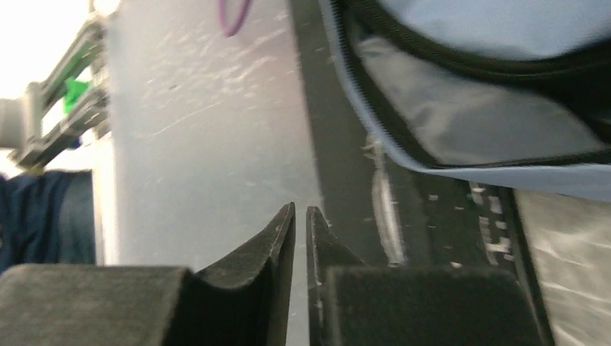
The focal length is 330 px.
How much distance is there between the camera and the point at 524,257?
170mm

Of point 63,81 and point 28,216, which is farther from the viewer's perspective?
point 28,216

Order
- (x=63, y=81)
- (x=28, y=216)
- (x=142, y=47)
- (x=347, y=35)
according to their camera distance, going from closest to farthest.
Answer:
1. (x=347, y=35)
2. (x=142, y=47)
3. (x=63, y=81)
4. (x=28, y=216)

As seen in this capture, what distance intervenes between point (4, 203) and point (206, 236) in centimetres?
65.6

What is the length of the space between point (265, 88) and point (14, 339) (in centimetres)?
28.2

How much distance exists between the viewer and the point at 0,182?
72.9 centimetres

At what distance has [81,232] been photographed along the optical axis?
0.731m

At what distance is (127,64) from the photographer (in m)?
0.495

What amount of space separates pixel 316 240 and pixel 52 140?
0.716 metres

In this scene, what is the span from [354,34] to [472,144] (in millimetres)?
110

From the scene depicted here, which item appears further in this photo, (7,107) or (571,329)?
(7,107)

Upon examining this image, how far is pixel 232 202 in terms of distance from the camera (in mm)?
319

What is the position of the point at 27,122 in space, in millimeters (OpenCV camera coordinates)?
(-550, -100, 663)

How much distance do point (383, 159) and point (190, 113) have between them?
0.803 feet

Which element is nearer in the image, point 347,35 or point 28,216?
point 347,35

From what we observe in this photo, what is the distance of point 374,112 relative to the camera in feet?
0.673

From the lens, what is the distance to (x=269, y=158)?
28.9 centimetres

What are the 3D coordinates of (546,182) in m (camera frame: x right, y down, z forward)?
(0.105, 0.004, 0.142)

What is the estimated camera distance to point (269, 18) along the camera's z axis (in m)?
0.297

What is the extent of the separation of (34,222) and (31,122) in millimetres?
228

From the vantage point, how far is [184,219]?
373 millimetres

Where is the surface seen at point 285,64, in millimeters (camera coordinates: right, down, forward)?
(-16, -92, 281)

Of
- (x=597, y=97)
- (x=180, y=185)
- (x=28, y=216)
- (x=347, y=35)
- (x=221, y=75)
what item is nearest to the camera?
(x=597, y=97)
